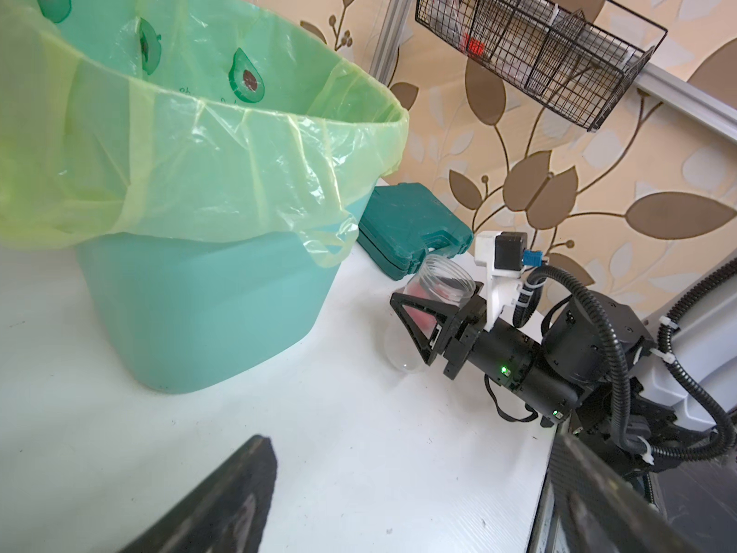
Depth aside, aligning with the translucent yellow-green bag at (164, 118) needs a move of 10.0 cm to the left and 8.5 cm up.
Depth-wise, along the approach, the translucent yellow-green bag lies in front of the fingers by 7.4 cm.
